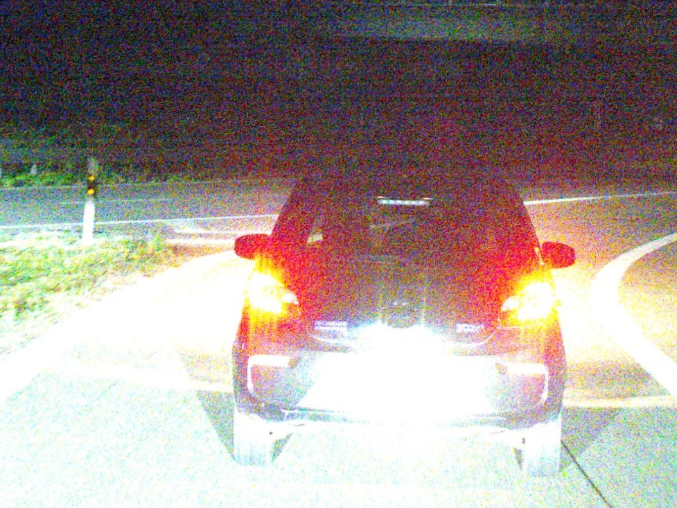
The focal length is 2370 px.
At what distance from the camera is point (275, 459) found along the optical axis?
1077 centimetres

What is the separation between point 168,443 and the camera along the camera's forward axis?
12.6m

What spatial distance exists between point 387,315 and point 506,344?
1.75 feet

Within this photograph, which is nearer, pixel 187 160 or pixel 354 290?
pixel 354 290

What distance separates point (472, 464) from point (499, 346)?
1.72ft

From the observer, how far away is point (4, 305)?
64.7 feet

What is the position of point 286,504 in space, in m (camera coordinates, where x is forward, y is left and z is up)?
(10.52, 0.23, -1.10)

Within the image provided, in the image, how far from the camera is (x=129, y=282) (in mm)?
23349

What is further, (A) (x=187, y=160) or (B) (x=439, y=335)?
(A) (x=187, y=160)

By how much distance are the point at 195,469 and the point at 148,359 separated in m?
5.34

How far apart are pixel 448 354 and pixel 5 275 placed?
14238 millimetres

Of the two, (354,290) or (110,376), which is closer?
(354,290)

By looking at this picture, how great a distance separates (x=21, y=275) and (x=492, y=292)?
14130 millimetres

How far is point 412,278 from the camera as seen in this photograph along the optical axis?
1041 centimetres

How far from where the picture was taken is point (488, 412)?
1038 cm

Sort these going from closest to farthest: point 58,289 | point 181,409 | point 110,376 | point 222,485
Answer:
point 222,485, point 181,409, point 110,376, point 58,289

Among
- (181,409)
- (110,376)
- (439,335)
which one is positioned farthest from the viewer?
(110,376)

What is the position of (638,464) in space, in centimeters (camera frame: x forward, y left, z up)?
(1236, -156, -109)

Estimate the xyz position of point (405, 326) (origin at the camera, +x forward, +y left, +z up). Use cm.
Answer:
(1033, -29, -31)

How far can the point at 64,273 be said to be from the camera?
77.7 feet

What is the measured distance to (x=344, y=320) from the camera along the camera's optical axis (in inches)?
409

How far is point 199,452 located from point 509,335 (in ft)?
8.17

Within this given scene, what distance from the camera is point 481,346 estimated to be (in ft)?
34.0
